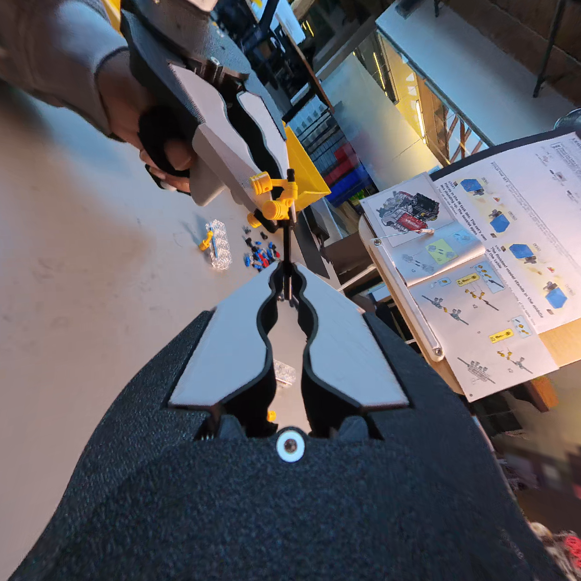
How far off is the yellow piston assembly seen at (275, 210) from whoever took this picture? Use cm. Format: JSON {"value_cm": 12.9}
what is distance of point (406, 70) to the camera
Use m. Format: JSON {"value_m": 4.449}
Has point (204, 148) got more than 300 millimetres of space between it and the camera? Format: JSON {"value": false}
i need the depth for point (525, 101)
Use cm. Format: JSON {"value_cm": 318.9}
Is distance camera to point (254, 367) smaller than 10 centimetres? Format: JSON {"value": true}
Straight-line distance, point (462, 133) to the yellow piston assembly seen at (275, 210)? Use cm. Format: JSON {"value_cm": 528.6}
